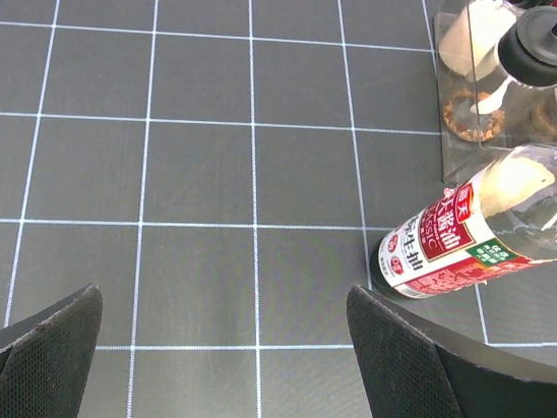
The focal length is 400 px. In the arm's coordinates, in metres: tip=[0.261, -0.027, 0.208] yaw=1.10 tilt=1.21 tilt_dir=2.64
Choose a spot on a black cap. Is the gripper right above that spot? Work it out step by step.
Black cap: at (529, 46)
Where the gripper would land: (207, 345)
Error right in the picture: about 0.250 m
Error up in the picture: about 0.219 m
Picture right, in the arm's axes = (cos(yaw), sin(yaw)) = (cos(1.10), sin(1.10)) = (0.454, 0.891)
Picture up, in the arm's axes = (-sin(yaw), cos(yaw)) = (-0.891, 0.454)
Move = error right * picture right + error up * picture up = 0.250 * (0.454, 0.891) + 0.219 * (-0.891, 0.454) = (-0.082, 0.322) m
Goal = tip + move = (0.261, -0.027) + (-0.082, 0.322) = (0.179, 0.295) m
Length of the move = sqrt((-0.082)^2 + 0.322^2) = 0.332 m
Lined up (within 0.02 m)? 0.332 >= 0.02, so no
